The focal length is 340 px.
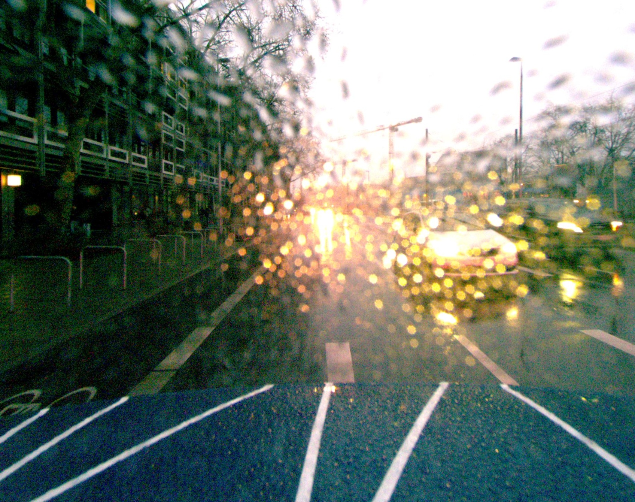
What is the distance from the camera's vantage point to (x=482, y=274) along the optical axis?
6539 mm

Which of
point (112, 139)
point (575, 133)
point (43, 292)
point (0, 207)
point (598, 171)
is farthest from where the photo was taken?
point (598, 171)

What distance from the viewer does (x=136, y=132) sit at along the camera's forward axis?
83.9 feet

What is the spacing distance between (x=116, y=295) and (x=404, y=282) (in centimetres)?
601

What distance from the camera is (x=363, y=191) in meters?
69.2

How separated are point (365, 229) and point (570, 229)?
48.6 feet

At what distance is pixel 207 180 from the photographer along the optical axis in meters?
38.9

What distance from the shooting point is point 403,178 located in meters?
40.5

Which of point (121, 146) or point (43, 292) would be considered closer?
point (43, 292)

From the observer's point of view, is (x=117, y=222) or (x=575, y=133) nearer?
(x=117, y=222)

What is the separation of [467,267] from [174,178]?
95.2 feet

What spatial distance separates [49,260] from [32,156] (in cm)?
781

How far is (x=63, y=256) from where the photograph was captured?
1083cm

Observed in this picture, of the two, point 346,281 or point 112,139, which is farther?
point 112,139

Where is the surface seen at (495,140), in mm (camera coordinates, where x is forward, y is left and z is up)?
(65551, -36346, 22251)

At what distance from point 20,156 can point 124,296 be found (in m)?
12.4

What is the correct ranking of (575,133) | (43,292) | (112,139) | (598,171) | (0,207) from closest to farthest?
(43,292) < (0,207) < (112,139) < (575,133) < (598,171)

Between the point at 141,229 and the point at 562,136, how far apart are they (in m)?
60.8

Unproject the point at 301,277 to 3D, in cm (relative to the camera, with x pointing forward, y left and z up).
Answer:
(852, 35, -61)

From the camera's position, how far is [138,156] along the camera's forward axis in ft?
78.6

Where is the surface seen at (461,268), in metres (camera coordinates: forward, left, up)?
(6.52, -2.79, -0.33)

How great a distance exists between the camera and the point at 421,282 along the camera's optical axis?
24.1 feet

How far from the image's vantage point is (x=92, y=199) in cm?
2293
